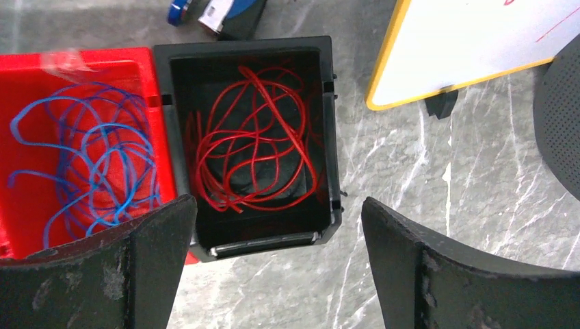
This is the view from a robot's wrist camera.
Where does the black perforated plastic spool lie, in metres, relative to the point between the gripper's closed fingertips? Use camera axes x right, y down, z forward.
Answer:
[0.282, -0.087, 0.152]
